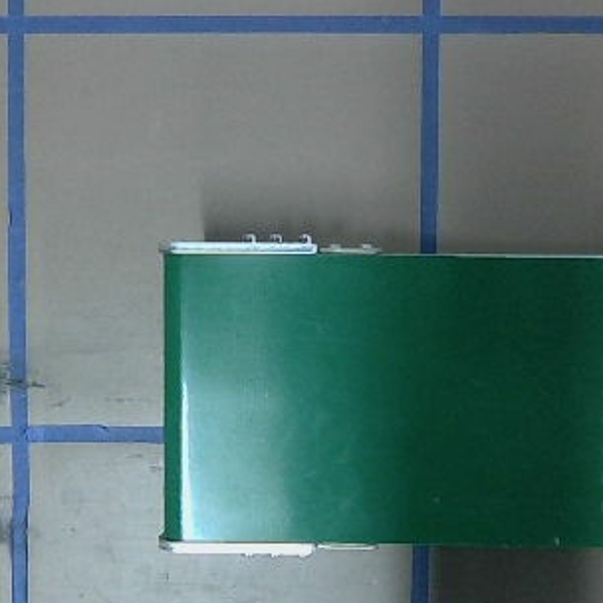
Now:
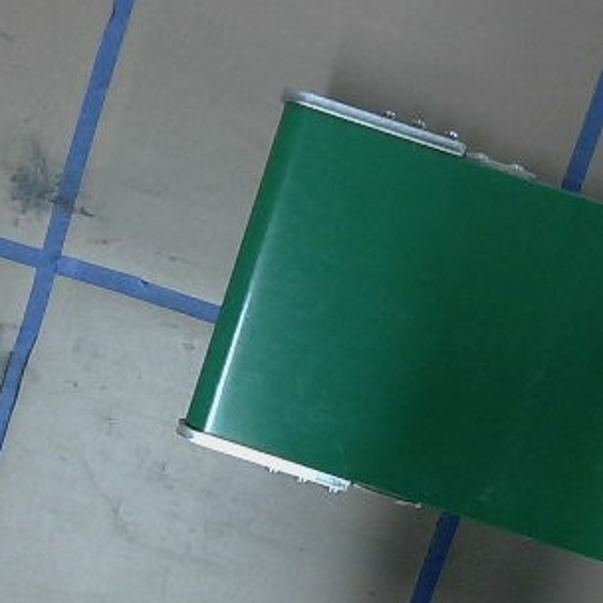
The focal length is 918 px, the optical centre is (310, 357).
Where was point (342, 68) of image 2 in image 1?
[210, 201]
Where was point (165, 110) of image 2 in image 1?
[77, 281]
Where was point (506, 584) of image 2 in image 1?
[487, 586]
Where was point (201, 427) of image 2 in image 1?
[178, 537]
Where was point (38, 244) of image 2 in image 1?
[7, 423]
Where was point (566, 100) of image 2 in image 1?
[401, 170]
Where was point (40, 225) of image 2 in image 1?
[3, 406]
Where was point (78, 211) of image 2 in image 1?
[31, 385]
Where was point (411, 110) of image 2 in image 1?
[277, 218]
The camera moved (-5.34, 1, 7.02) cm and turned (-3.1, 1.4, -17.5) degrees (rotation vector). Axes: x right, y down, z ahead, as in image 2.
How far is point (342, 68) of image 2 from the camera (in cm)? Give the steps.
In image 1: (210, 201)
Lens distortion: small
Corrected for the turn = (210, 201) rotated by (3.1, -1.4, 17.5) degrees = (246, 123)
Parallax in x = 246 - 342 = -96 px
Pixels from centre = 246 - 310 = -64 px
Depth = (focal length * move right - pixels from centre * move ahead) / parallax = (918 * (-5.34) - (-64) * 7.02) / (-96) = (-4902.12 - (-449.28)) / (-96) = -4452.84 / (-96) = 46.4 cm
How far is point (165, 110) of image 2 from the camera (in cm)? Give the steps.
In image 1: (77, 281)
Lens distortion: small
Corrected for the turn = (77, 281) rotated by (3.1, -1.4, 17.5) degrees = (93, 160)
Parallax in x = 93 - 165 = -72 px
Pixels from centre = 93 - 310 = -217 px
Depth = (focal length * move right - pixels from centre * move ahead) / parallax = (918 * (-5.34) - (-217) * 7.02) / (-72) = (-4902.12 - (-1523.34)) / (-72) = -3378.78 / (-72) = 46.9 cm
